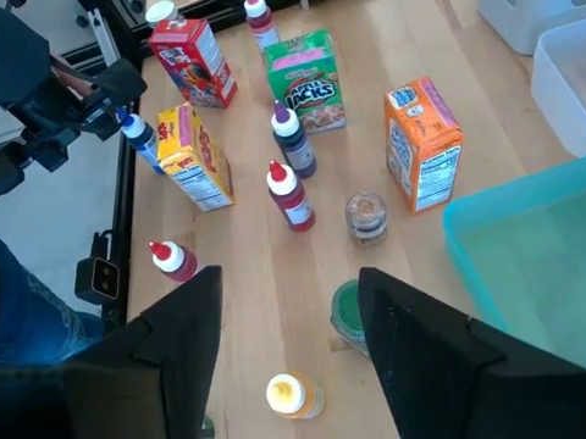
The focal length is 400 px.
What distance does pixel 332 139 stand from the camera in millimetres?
509

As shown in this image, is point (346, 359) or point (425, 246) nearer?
point (346, 359)

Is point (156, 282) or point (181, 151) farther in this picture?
point (156, 282)

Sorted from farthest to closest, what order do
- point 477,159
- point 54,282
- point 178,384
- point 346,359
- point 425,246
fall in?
point 54,282 > point 477,159 > point 425,246 > point 346,359 > point 178,384

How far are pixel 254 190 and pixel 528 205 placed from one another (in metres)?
0.29

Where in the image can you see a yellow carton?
[195, 155]

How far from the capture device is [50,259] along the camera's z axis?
1610 mm

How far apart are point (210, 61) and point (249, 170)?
152 millimetres

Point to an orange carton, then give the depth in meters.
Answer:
(423, 144), 0.336 meters

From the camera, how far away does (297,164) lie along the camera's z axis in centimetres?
46.4

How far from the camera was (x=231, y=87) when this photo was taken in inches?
22.40

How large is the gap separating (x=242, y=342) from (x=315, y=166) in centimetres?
22.3

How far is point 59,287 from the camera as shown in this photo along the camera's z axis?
153.8 centimetres

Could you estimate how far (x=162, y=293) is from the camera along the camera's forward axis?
1.536ft

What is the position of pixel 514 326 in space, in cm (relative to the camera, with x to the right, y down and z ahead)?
(19.7, 9.6, 37.3)

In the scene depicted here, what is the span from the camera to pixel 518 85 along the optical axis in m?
0.48

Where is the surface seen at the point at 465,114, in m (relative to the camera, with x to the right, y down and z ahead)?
(0.201, -0.124, 0.481)

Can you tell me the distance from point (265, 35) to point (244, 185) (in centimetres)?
21.8

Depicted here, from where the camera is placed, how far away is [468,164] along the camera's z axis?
0.45 meters
